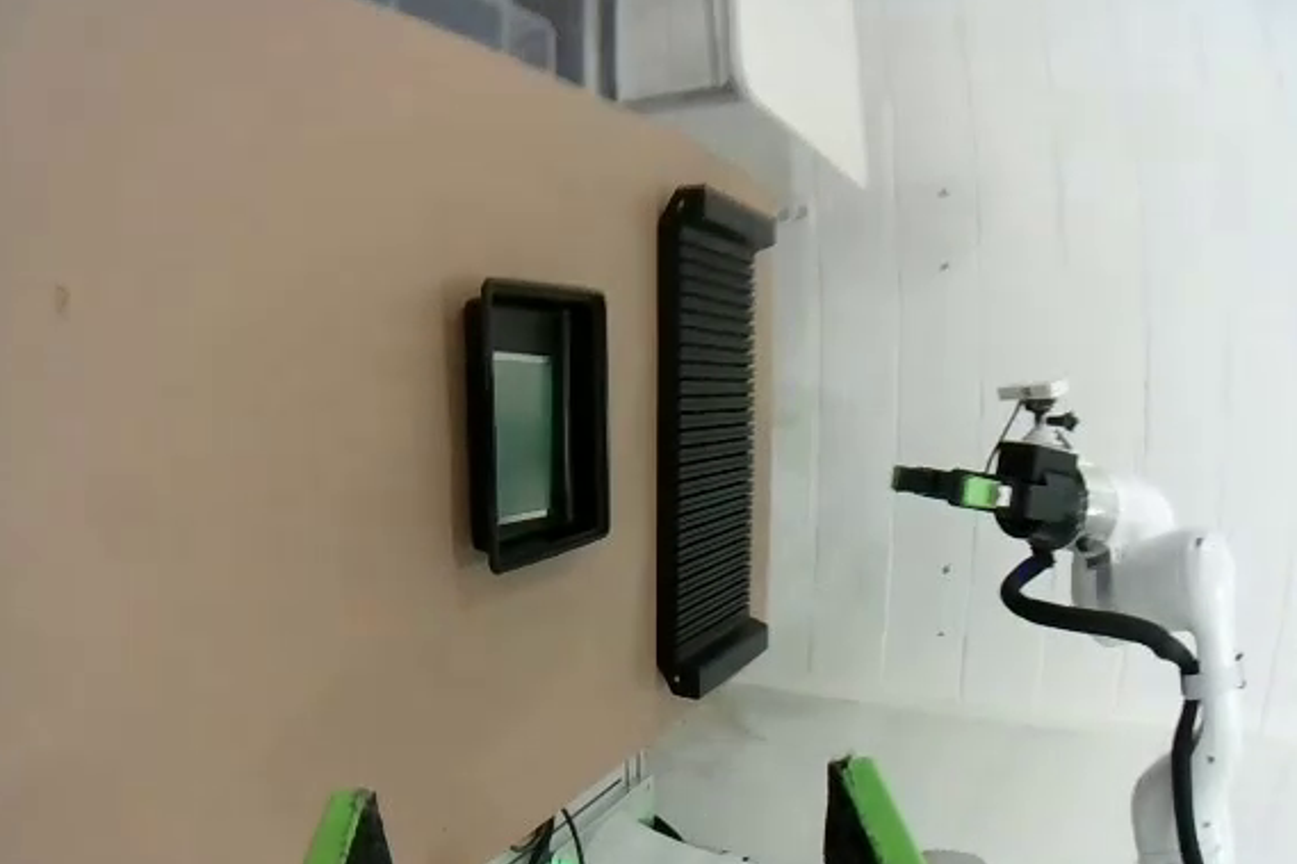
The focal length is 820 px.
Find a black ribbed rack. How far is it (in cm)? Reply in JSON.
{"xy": [710, 235], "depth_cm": 74.6}
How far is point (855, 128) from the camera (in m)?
1.297
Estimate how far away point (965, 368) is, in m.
1.771
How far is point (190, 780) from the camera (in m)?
0.366
